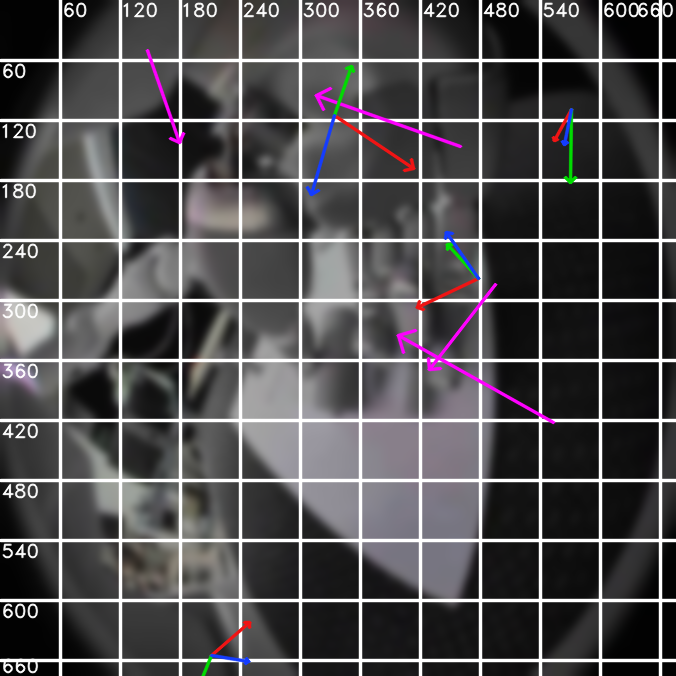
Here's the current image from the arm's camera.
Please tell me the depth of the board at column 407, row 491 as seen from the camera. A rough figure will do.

9 centimetres

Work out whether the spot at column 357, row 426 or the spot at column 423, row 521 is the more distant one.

the spot at column 357, row 426

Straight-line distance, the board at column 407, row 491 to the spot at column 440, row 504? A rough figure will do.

2 centimetres

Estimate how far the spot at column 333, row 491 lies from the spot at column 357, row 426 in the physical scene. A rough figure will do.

4 centimetres

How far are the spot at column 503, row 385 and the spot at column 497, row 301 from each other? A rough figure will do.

5 centimetres

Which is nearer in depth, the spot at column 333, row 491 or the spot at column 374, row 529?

the spot at column 374, row 529

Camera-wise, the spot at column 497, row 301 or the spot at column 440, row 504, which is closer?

the spot at column 440, row 504

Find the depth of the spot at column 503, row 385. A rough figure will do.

8 centimetres

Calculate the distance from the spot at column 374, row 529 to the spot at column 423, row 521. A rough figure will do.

3 centimetres

